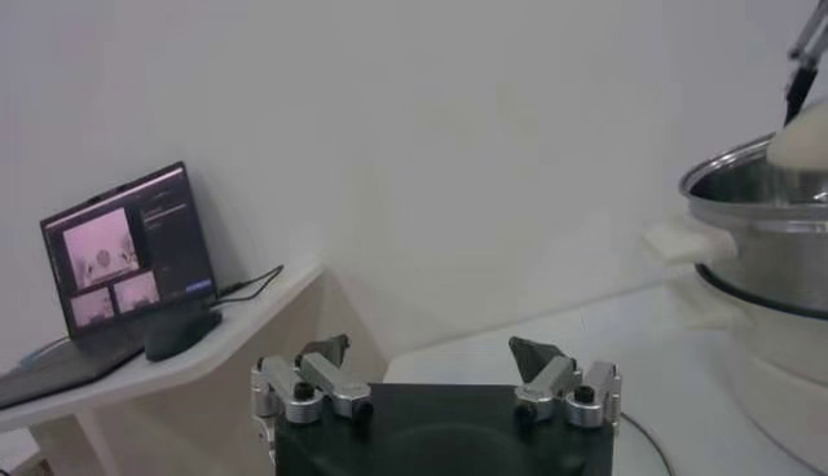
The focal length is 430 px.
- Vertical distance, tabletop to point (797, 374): 10.3 cm
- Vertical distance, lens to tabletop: 35.6 cm
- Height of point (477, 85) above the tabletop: 38.4 cm
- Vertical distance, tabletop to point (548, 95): 33.3 cm
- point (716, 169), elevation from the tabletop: 21.7 cm
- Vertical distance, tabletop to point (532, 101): 33.2 cm
